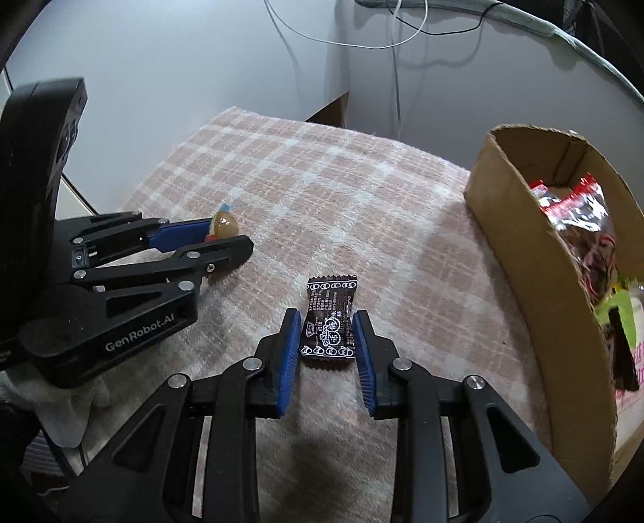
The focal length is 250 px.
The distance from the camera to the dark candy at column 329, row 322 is 0.12 metres.
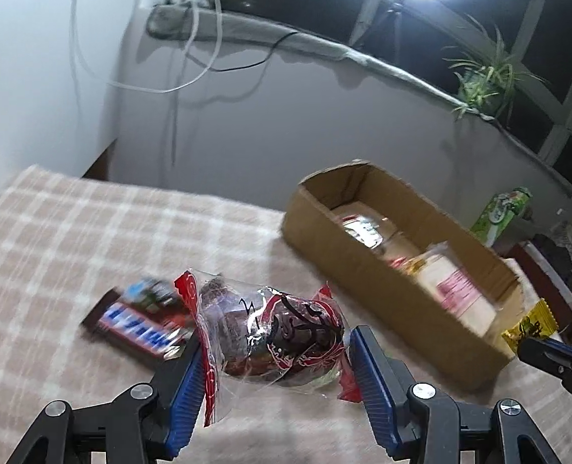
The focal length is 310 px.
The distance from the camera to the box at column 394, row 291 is 0.24 metres.
